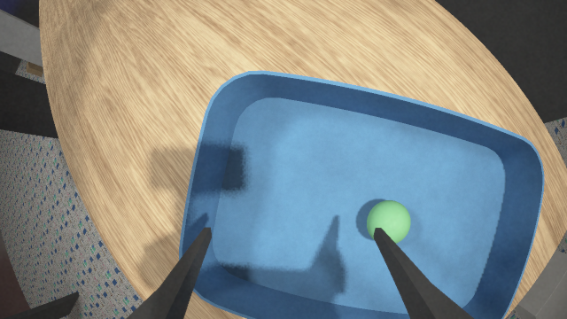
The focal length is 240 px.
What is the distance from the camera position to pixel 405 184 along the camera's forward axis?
21.0 centimetres

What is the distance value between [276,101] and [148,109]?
17.0 centimetres

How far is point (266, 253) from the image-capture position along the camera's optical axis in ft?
0.752

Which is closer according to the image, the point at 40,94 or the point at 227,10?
the point at 227,10

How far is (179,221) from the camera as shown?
252mm

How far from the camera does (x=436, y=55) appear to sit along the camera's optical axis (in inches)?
8.38

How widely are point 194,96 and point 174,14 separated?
146 millimetres

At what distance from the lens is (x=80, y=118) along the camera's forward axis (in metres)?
0.301

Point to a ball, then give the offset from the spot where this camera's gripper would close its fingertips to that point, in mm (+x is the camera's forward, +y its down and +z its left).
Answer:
(389,220), offset (28, 1, -77)

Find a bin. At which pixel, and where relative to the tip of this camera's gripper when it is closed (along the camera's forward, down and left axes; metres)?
[320, 189], offset (0.077, -0.020, -0.028)

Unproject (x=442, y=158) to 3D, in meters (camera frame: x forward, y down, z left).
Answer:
(0.204, -0.001, -0.159)

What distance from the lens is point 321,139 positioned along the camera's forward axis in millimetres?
227

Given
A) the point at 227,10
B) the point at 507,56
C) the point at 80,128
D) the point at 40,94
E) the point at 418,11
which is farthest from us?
the point at 40,94

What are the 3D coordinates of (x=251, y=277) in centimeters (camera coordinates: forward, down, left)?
(23.0, 12.4, 3.4)

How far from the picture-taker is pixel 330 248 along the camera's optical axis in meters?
0.218

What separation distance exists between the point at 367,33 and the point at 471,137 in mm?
156

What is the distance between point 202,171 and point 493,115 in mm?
312

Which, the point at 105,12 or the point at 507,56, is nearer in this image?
the point at 105,12

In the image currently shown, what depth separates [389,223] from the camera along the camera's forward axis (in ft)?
0.571
